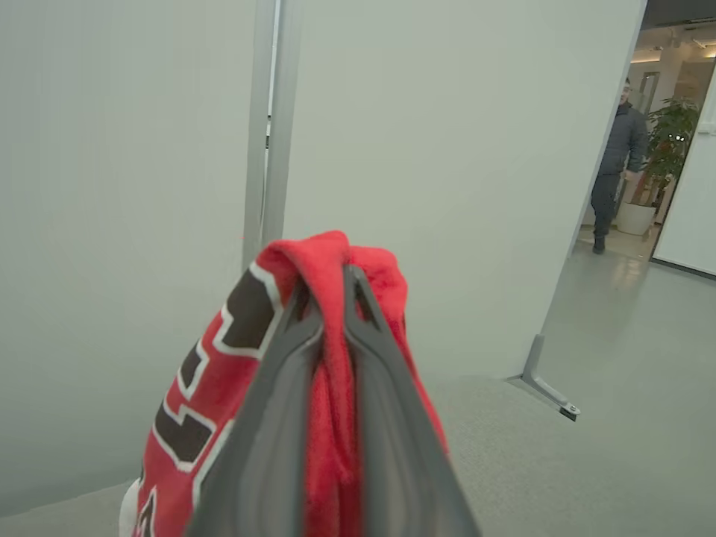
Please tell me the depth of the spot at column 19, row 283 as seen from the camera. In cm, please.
about 45.9 centimeters
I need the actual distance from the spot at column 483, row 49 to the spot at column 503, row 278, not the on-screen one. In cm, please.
about 60.2 centimeters
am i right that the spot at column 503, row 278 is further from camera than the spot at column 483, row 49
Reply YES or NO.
YES
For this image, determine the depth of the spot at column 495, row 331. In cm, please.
about 115.7 centimeters
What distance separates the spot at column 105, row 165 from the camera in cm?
about 47.1 centimeters
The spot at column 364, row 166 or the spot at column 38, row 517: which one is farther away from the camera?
the spot at column 364, row 166
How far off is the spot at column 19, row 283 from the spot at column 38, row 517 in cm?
about 31.7 centimeters
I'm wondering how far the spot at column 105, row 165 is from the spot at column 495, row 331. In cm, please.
about 108.8 centimeters
